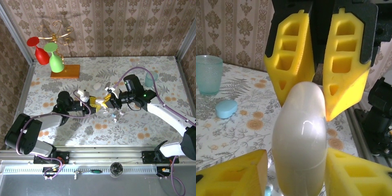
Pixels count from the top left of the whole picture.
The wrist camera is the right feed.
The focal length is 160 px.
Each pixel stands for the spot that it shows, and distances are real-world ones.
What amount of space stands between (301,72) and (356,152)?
340 millimetres

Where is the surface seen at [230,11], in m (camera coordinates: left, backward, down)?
(0.260, -0.646, -0.356)

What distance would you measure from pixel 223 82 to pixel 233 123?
0.218 m

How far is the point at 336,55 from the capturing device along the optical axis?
0.299 feet

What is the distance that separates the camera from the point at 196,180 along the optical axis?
0.060 metres

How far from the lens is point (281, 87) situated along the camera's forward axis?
9.9 cm

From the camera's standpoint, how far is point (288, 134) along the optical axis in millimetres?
72

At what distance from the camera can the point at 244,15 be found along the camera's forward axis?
0.647m

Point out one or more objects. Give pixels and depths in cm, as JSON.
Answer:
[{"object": "light-blue charging case", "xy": [226, 109], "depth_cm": 37.7}]

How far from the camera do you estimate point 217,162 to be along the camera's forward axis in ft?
0.922

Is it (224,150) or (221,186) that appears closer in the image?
(221,186)

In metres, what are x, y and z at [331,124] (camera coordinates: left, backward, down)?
(-0.107, -0.454, 0.076)

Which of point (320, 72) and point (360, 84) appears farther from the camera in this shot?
point (320, 72)

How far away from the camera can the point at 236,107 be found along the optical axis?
0.407 metres

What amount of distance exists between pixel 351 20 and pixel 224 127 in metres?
0.346

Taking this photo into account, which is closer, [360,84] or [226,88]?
[360,84]

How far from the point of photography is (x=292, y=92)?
0.295ft

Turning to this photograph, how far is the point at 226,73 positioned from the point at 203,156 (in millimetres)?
393
